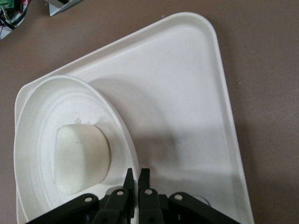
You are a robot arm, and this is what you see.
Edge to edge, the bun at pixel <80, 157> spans 0.055 m.
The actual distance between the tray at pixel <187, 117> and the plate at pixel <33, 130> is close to 0.192 m.
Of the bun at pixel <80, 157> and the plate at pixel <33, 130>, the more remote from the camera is the plate.
